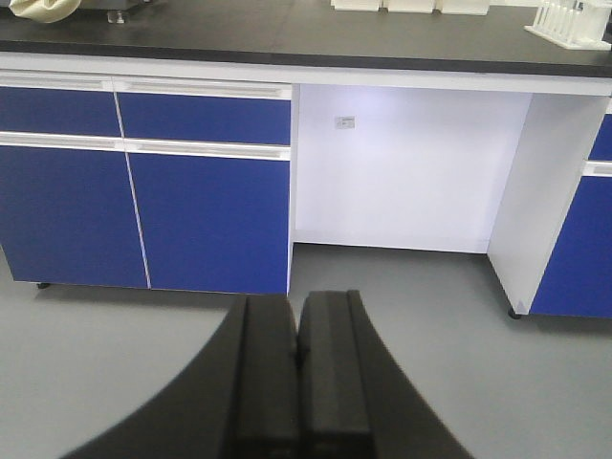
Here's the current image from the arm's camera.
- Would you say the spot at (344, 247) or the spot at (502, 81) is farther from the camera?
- The spot at (344, 247) is the more distant one.
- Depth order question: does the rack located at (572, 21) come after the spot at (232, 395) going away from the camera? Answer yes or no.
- yes
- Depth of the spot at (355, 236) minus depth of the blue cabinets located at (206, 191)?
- 45.8 cm more distance.
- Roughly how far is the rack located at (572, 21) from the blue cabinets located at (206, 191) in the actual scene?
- Roughly 91.6 cm in a straight line.
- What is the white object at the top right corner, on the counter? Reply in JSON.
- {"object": "white rack"}
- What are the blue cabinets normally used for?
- Storing things
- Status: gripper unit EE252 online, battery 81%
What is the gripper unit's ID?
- The gripper unit's ID is EE252.
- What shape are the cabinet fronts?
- The cabinet fronts are rectangular.
